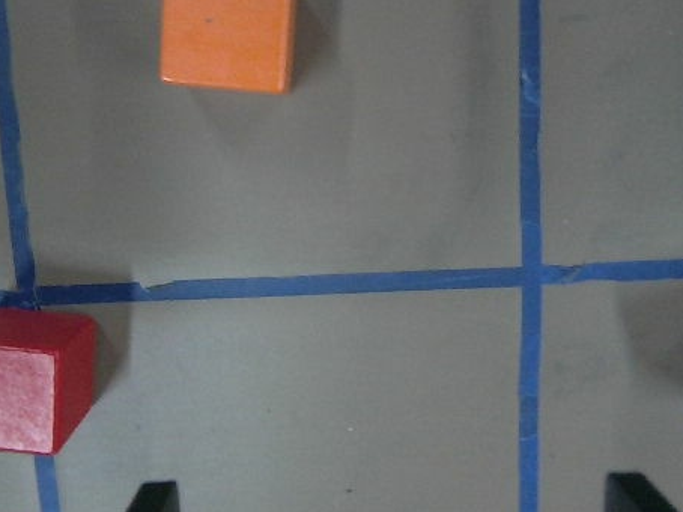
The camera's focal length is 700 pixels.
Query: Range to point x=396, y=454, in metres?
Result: It's 0.360 m away.
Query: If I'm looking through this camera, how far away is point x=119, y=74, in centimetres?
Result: 31.8 cm from the camera.
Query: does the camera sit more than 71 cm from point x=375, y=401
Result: no
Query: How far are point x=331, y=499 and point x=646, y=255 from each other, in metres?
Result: roughly 0.201 m
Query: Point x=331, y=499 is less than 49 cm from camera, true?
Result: yes
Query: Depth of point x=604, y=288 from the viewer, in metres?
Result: I'd say 0.344 m.
